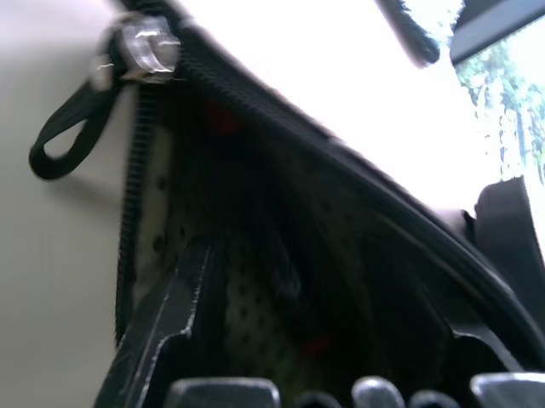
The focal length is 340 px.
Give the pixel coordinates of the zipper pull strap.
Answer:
[59, 152]

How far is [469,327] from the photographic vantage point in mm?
61

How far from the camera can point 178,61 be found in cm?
8.0

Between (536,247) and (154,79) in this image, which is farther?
(536,247)

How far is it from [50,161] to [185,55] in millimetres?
61

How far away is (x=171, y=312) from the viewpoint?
2.39 inches

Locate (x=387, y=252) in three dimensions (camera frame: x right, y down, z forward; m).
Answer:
(0.029, 0.012, 0.082)

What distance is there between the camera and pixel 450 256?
0.073m

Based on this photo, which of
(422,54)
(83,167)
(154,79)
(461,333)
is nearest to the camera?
(461,333)

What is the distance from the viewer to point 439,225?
76 mm

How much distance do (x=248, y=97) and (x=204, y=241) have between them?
35 millimetres

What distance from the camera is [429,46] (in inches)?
16.66

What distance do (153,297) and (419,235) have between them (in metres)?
0.059

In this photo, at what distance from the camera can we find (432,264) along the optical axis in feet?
0.245

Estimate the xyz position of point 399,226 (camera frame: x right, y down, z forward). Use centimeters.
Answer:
(3.1, 0.5, 7.8)

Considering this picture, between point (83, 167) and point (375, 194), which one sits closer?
point (375, 194)

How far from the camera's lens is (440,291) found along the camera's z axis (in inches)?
2.69

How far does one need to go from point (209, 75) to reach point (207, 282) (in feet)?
0.153
